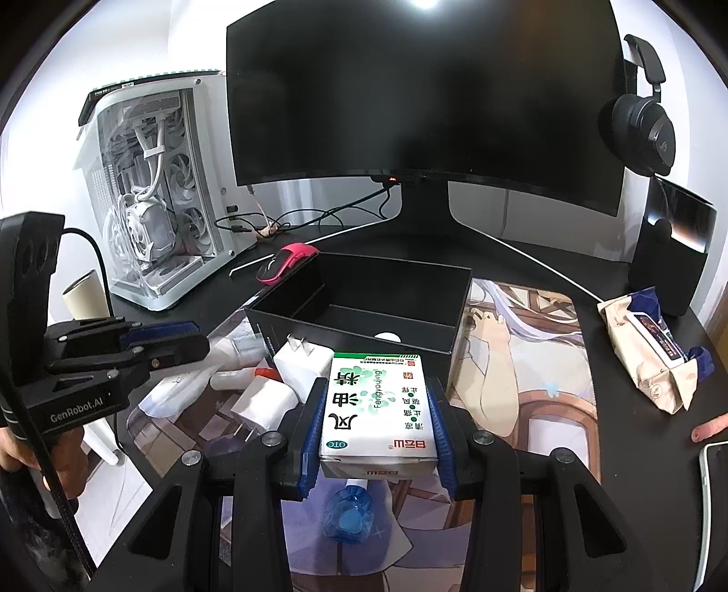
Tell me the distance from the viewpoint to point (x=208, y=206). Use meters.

0.430

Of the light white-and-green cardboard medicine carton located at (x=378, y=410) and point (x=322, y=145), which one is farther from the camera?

point (x=322, y=145)

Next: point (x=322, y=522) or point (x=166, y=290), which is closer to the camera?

point (x=322, y=522)

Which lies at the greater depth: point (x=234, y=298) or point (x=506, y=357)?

point (x=234, y=298)

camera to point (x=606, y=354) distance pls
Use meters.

0.230

